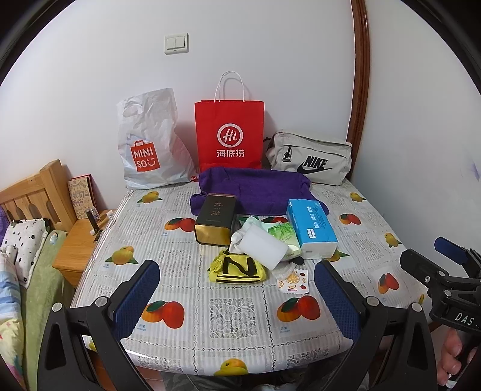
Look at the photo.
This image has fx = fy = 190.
Could you tell me whether the dark tea tin would fit into a gap 65mm wide?

no

Please give distance of the small fruit-print sachet seen at (x=293, y=281) from the blue tissue pack seen at (x=311, y=227). Roughly is fine.

approx. 125mm

If you stretched a string from the grey Nike bag seen at (x=310, y=159) straight to the wooden nightstand seen at (x=81, y=241), how long would it be? Roughly is fine.

approx. 1002mm

Of the purple towel and the white sponge block, which sits deeper in the scene?

the purple towel

